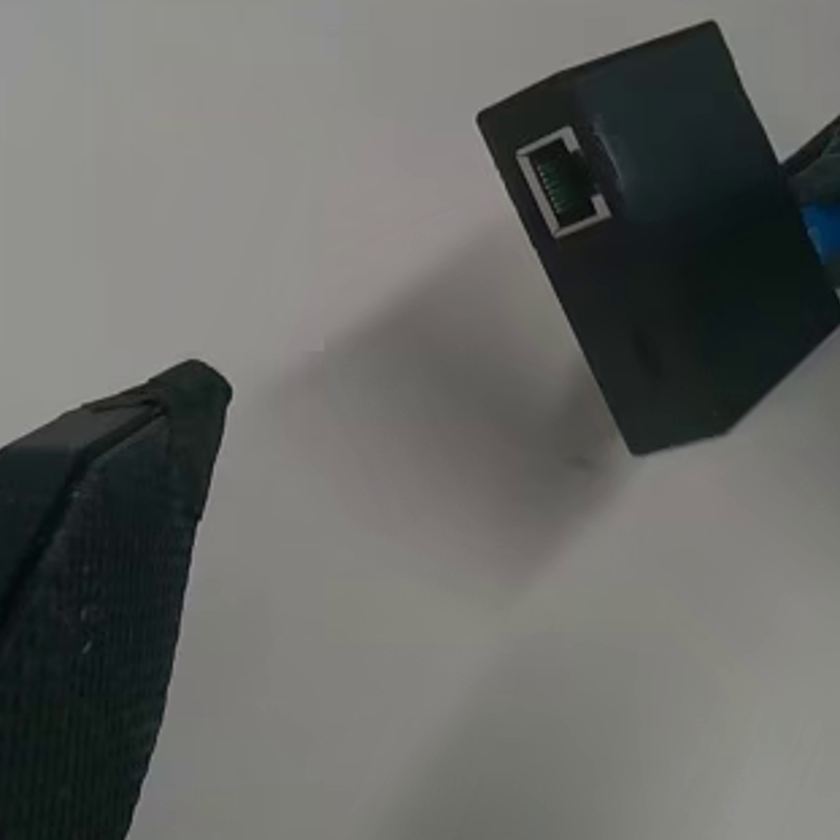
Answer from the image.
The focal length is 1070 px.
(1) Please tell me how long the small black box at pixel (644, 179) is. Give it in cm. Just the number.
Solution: 6
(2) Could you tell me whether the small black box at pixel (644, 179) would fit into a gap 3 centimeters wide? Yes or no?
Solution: No
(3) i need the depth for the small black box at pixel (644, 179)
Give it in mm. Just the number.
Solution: 155
